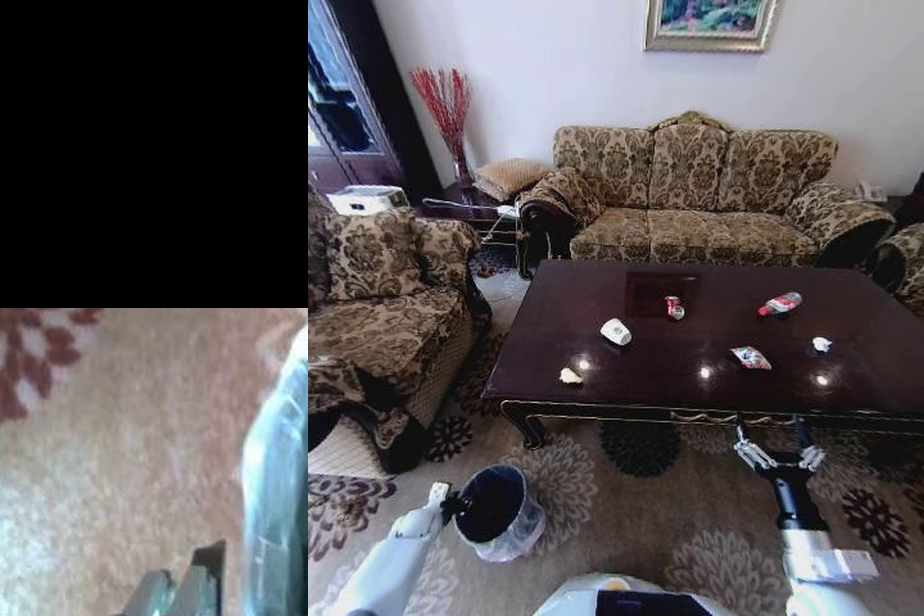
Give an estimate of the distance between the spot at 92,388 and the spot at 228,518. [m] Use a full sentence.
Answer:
The Euclidean distance from the spot at 92,388 to the spot at 228,518 measures 0.193 m.
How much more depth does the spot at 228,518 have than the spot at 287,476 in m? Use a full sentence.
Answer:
The depth gap between the spot at 287,476 and the farther spot at 228,518 is 0.296 m.
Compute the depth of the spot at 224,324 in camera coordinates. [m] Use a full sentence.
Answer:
The distance from the camera to the spot at 224,324 comes out to 0.536 m.
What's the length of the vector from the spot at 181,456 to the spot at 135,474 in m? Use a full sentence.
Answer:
Measured in 3D, the distance from the spot at 181,456 to the spot at 135,474 is 0.050 m.
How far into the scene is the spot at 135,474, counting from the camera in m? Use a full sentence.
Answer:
By my estimate, the spot at 135,474 is 0.520 m from the camera.
